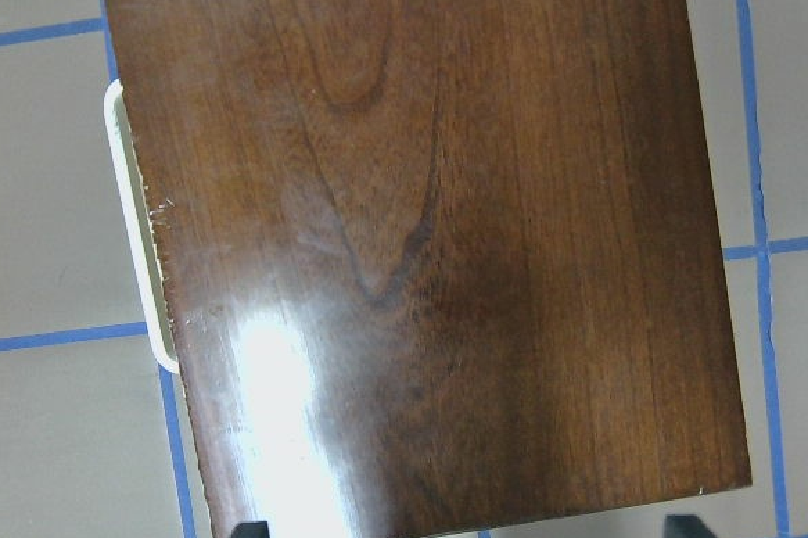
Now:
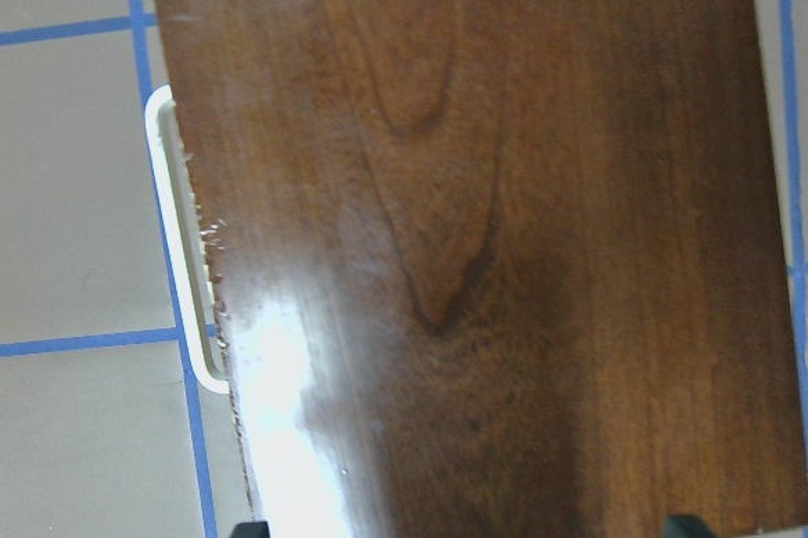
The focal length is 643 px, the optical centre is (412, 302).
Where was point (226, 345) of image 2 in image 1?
[175, 321]
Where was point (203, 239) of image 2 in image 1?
[151, 218]
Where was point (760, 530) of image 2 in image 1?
[701, 491]
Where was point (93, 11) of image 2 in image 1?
[66, 14]
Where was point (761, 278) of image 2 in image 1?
[693, 243]
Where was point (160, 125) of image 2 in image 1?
[116, 115]
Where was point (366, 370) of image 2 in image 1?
[312, 342]
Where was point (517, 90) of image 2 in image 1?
[451, 67]
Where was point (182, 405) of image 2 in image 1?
[157, 396]
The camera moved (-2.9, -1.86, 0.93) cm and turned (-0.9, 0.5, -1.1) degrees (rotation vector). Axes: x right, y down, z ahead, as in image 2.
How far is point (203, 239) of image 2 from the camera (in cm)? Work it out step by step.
In image 1: (151, 218)
Lens distortion: small
With the camera's turn undone = (151, 218) rotated by (0.9, -0.5, 1.1) degrees = (146, 202)
Parallax in x = 146 - 203 = -57 px
Pixels from centre = 146 - 412 = -266 px
Depth = (focal length × move right - pixels from centre × move ahead) / parallax = (643 × (-2.9) - (-266) × 0.93) / (-57) = (-1864.7 - (-247.38)) / (-57) = -1617.32 / (-57) = 28.4 cm
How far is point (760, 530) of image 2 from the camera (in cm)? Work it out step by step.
In image 1: (701, 491)
Lens distortion: small
With the camera's turn undone = (701, 491) rotated by (0.9, -0.5, 1.1) degrees = (689, 485)
Parallax in x = 689 - 760 = -71 px
Pixels from centre = 689 - 412 = 277 px
Depth = (focal length × move right - pixels from centre × move ahead) / parallax = (643 × (-2.9) - 277 × 0.93) / (-71) = (-1864.7 - 257.61) / (-71) = -2122.31 / (-71) = 29.9 cm
